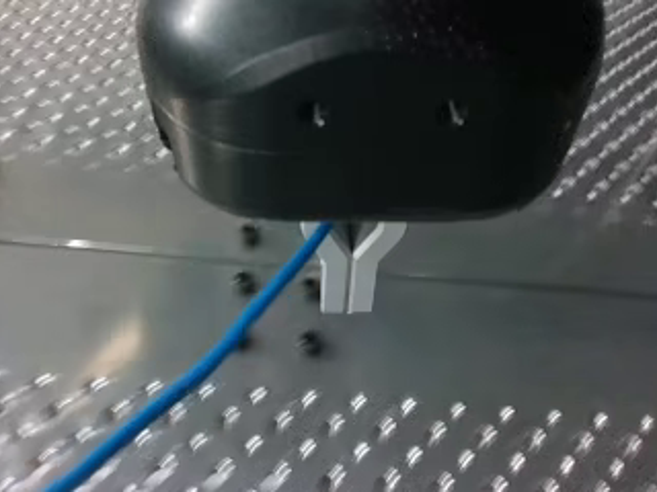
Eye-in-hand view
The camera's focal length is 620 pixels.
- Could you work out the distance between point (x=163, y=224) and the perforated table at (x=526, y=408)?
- about 18.1 centimeters
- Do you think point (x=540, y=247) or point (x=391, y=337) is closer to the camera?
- point (x=391, y=337)
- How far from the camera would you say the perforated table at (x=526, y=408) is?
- about 25.4 centimeters
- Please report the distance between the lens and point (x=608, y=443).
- about 24.9 centimeters
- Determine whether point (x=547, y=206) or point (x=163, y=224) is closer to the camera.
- point (x=163, y=224)
